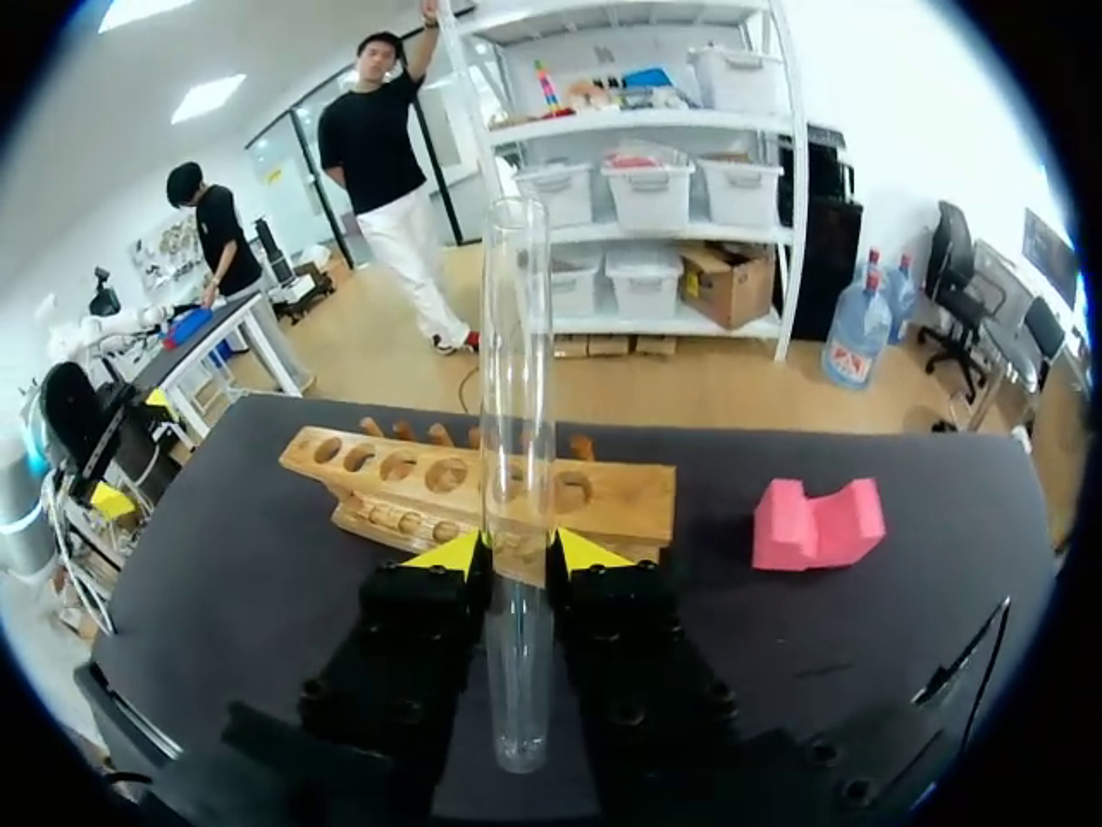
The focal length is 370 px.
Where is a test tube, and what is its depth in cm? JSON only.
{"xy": [519, 509], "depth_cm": 10.1}
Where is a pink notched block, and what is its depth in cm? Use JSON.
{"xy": [823, 533], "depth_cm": 15.4}
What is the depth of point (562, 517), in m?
0.141
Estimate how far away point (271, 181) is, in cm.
313.2
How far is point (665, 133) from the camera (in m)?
1.196
